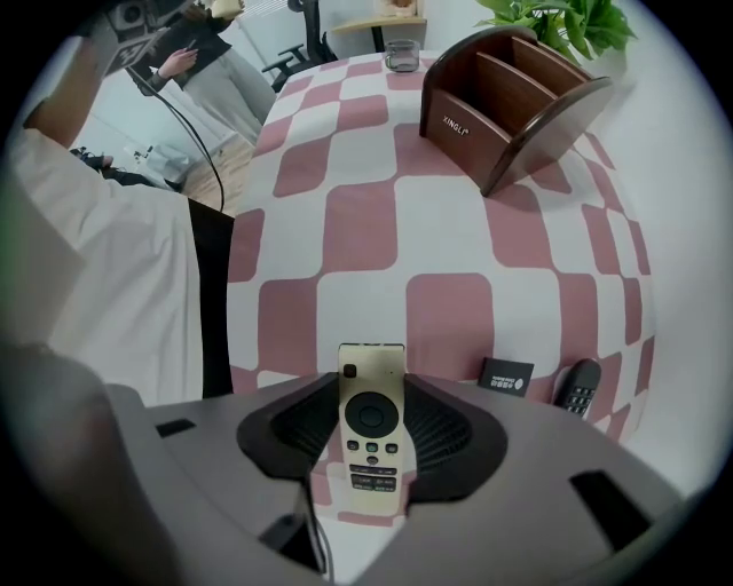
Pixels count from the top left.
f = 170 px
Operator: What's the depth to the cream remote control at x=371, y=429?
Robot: The depth is 0.097 m.
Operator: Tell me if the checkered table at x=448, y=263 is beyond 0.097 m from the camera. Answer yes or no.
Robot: Yes.
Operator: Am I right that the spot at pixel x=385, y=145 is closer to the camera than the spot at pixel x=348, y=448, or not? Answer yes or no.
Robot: No.
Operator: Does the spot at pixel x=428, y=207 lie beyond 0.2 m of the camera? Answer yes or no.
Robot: No.
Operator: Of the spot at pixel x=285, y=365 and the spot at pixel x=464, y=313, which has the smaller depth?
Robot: That's the spot at pixel x=464, y=313.
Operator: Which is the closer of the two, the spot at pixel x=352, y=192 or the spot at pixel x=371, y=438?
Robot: The closer one is the spot at pixel x=371, y=438.
